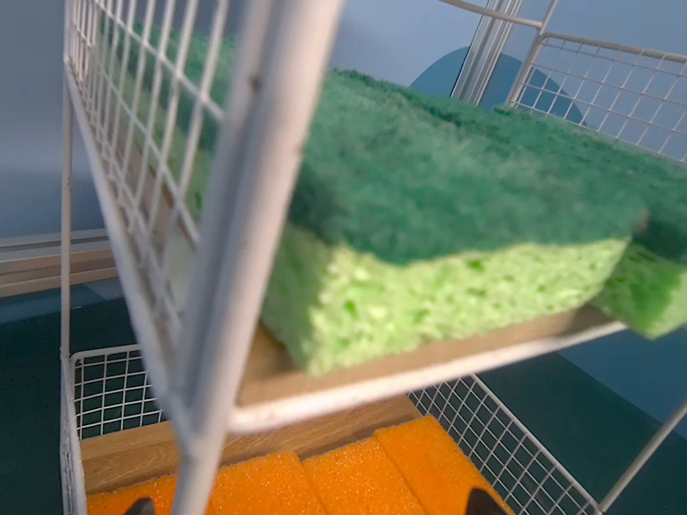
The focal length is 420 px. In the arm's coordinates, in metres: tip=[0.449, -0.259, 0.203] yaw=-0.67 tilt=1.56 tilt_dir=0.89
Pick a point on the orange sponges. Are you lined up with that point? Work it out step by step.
Orange sponges: pixel (334, 505)
Where the gripper would land, going straight down: (312, 487)
Offset right in the picture ≈ 0.066 m
Offset up in the picture ≈ 0.113 m, ignoring height (the point only appears below the landing spot because of the viewpoint)
Picture right, in the arm's axes = (cos(yaw), sin(yaw)) = (cos(-0.67), sin(-0.67)) = (0.784, -0.621)
Picture up, in the arm's axes = (-sin(yaw), cos(yaw)) = (0.621, 0.784)
Move = offset right × picture right + offset up × picture up = 0.066 × (0.784, -0.621) + 0.113 × (0.621, 0.784) = (0.122, 0.048) m
Target = tip + move = (0.449, -0.259) + (0.122, 0.048) = (0.571, -0.211) m
Distance to move = √(0.122² + 0.048²) = 0.131 m
Lined up (within 0.02 m)? 0.131 ≥ 0.02, so no
